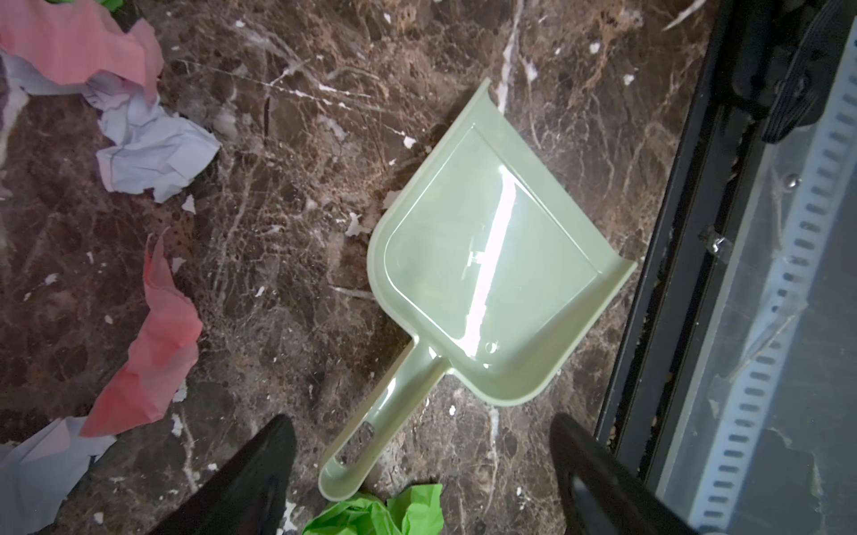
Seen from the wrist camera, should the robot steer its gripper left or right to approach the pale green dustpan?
right

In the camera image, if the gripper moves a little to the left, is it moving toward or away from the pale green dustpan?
away from

